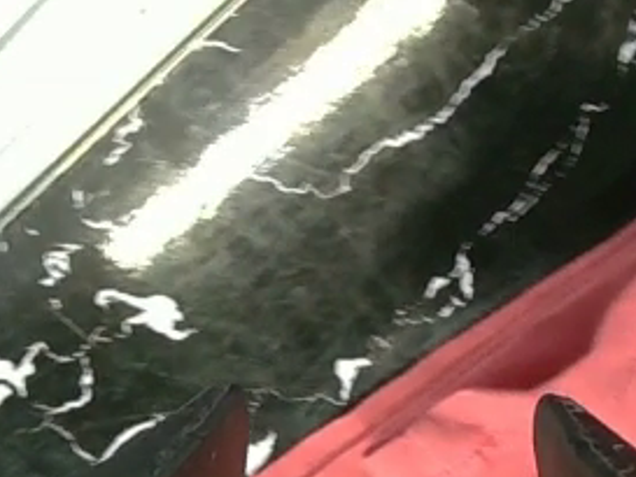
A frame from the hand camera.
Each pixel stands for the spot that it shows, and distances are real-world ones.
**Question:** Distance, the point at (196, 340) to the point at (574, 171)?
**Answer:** The estimated distance from the point at (574, 171) to the point at (196, 340) is 9.5cm.

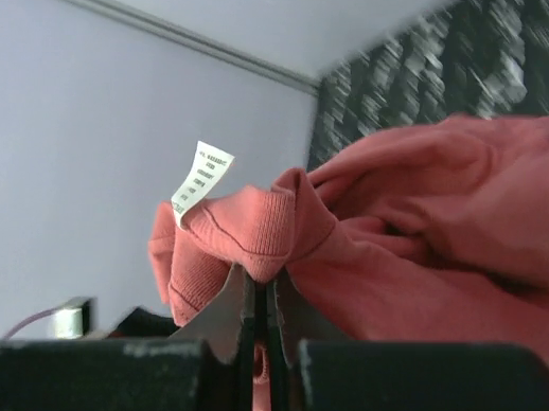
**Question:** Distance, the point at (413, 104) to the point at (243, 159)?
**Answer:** The estimated distance from the point at (243, 159) to the point at (413, 104) is 42.3cm.

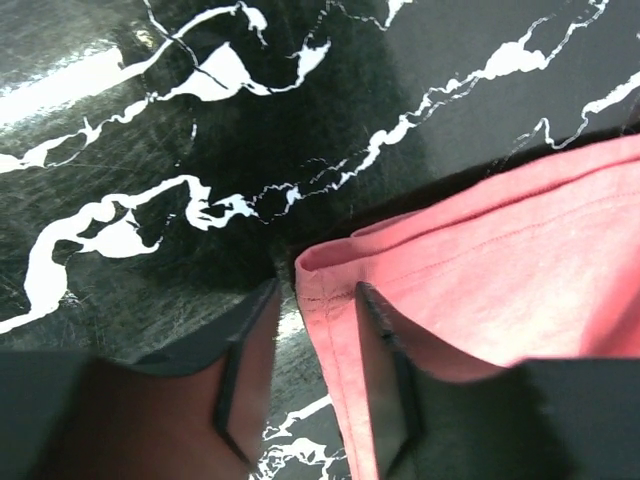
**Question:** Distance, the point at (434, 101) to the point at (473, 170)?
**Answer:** The estimated distance from the point at (473, 170) to the point at (434, 101) is 3.5cm.

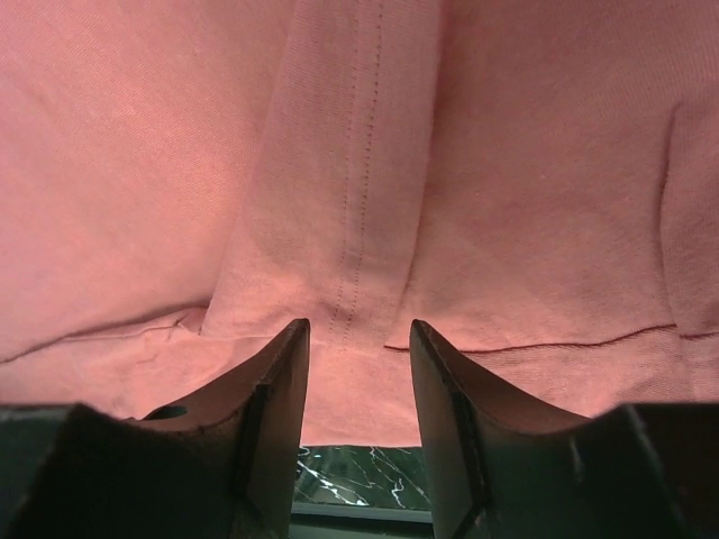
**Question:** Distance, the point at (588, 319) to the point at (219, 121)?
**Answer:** The estimated distance from the point at (219, 121) to the point at (588, 319) is 13.8cm.

